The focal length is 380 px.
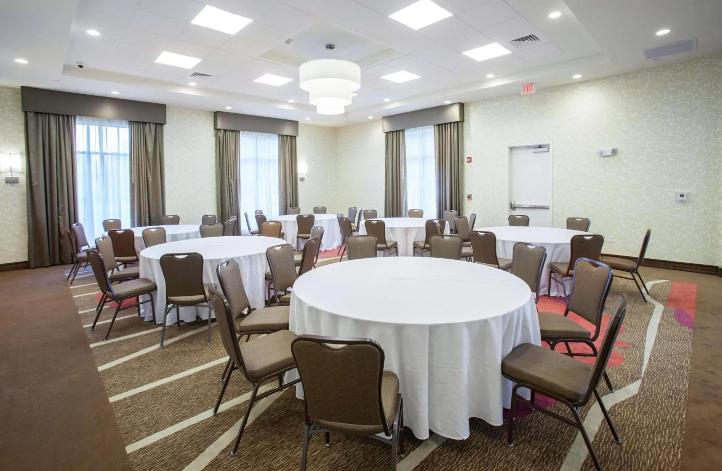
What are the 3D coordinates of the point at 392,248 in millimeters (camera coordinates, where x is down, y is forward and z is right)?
(217, 6355, 534)

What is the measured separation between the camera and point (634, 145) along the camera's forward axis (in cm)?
636

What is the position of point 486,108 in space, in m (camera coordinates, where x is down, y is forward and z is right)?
(-2.77, 8.20, 2.72)

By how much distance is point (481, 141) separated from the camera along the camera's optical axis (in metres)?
8.37

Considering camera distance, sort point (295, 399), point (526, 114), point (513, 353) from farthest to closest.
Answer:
point (526, 114)
point (295, 399)
point (513, 353)

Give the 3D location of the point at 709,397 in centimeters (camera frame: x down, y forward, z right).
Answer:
(110, 255, 236)

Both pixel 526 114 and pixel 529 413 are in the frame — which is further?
pixel 526 114

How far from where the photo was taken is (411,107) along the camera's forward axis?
9000 mm

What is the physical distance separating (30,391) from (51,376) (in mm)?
233

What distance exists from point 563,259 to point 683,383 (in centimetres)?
205

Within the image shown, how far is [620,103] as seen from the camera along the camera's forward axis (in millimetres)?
6441

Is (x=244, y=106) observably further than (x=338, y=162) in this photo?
No

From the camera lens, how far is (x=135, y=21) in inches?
177

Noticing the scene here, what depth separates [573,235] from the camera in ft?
14.7

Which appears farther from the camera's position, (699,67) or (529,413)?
(699,67)

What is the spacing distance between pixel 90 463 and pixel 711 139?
26.8 ft

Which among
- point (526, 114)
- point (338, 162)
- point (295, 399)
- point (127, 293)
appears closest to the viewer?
point (295, 399)

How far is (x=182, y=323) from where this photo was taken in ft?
13.5

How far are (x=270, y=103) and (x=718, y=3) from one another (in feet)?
24.9

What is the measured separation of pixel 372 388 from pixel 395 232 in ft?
16.9

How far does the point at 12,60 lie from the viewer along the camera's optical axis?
5.31 metres

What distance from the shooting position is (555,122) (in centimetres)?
722

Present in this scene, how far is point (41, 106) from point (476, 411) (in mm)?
8679
